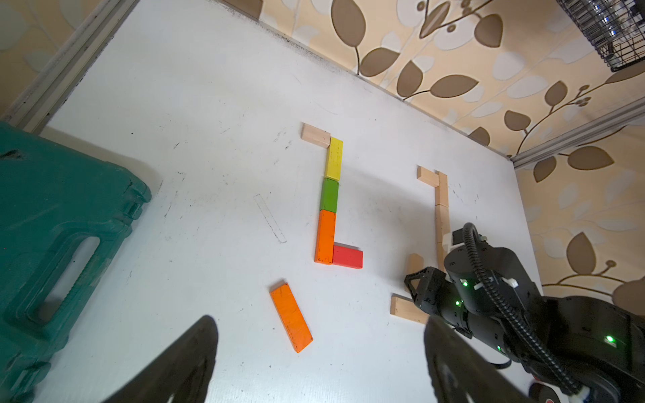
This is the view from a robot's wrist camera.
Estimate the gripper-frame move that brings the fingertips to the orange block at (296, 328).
Shift 3.7 cm to the left, 22.3 cm down and 15.8 cm forward.

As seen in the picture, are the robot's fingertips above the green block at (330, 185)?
No.

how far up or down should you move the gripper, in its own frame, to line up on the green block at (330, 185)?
The up/down move of the end effector in its own frame that lines it up with the green block at (330, 185) is 8.3 cm down.

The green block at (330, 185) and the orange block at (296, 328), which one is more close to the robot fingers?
The orange block, it's closer.

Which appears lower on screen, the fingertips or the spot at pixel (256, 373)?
In the 2D image, the spot at pixel (256, 373) appears lower than the fingertips.

